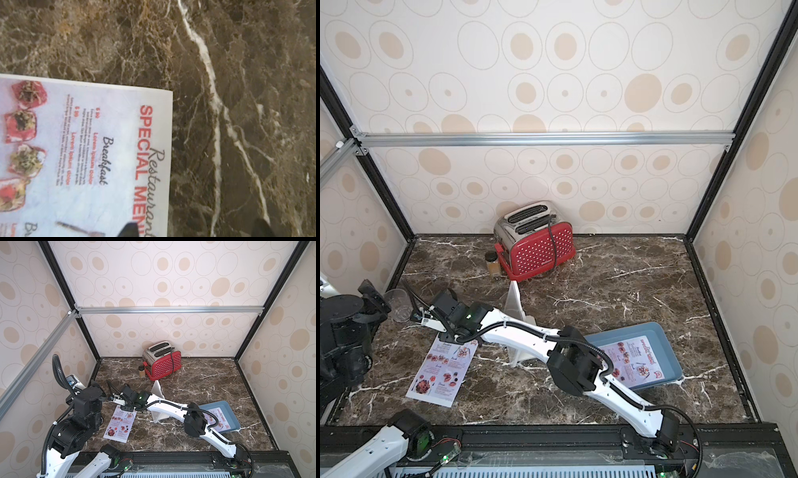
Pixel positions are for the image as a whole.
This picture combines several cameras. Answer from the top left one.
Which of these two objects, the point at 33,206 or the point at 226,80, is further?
the point at 226,80

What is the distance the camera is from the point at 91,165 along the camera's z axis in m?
0.173

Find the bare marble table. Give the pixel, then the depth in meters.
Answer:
(305,59), 0.219 meters

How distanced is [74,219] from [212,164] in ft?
0.311

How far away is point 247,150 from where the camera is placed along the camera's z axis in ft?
0.653

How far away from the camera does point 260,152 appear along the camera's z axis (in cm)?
20.1

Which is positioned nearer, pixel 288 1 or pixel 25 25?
pixel 25 25

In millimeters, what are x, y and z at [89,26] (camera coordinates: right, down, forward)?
(-45, -59, 178)

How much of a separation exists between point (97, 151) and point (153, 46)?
0.078 metres

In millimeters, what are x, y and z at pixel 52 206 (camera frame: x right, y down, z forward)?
(-60, 47, 167)

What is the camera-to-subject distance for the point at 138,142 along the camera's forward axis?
17.9 centimetres

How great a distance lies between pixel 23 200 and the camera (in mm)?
164

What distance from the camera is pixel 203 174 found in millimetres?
190

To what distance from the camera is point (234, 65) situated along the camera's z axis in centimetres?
20.2

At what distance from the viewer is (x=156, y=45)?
0.616 ft

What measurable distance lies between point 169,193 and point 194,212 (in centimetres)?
2.2

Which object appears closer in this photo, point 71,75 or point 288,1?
point 71,75

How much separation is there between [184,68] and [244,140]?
0.071m
